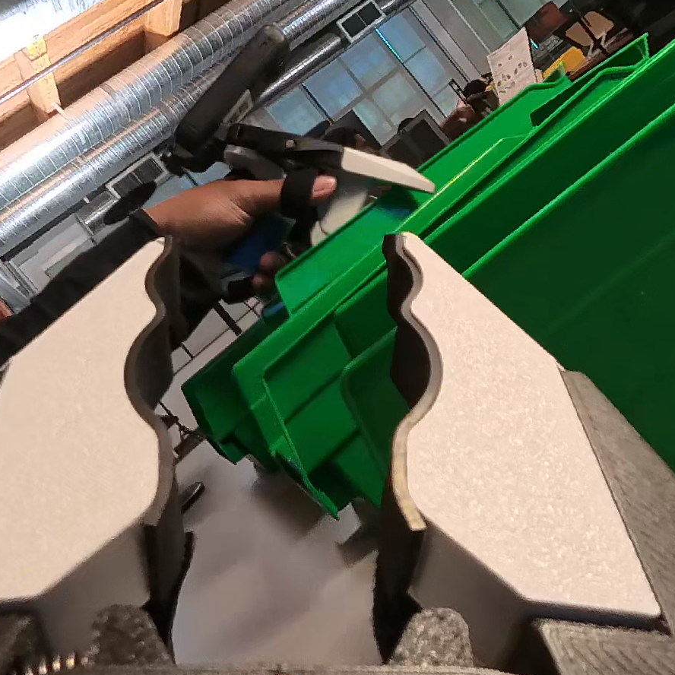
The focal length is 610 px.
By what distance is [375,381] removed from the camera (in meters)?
0.160

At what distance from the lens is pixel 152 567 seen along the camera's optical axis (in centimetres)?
7.4

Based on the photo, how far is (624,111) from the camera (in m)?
0.234

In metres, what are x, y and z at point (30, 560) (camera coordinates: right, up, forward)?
(-0.033, -0.024, 0.065)

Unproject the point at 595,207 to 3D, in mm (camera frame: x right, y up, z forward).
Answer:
(60, 32, 151)

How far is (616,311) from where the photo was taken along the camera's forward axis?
0.158 meters

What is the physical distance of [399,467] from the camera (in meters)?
0.080

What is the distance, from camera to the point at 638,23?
3860 mm

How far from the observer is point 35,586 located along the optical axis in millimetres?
62

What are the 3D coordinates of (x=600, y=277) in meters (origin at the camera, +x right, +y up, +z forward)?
(0.063, 0.016, 0.156)

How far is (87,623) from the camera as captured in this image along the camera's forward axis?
6.7 centimetres

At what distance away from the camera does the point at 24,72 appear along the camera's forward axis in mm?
4222
